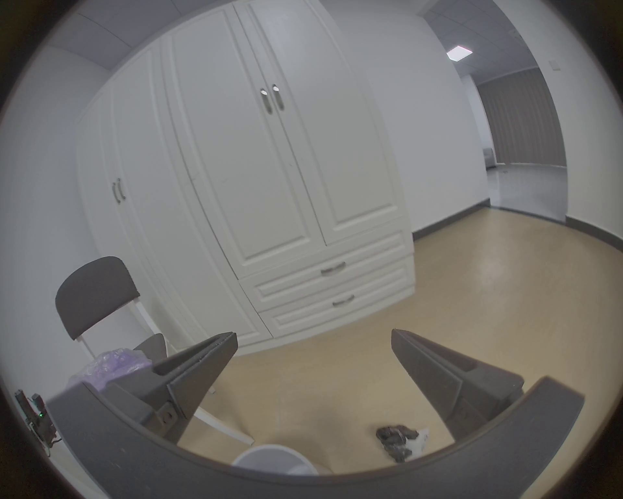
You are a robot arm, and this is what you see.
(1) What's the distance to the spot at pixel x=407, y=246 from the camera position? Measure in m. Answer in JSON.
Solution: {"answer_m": 0.716}
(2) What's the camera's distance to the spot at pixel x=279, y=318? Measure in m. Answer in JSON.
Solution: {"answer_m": 0.759}
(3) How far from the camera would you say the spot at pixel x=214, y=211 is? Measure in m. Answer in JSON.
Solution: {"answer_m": 0.579}
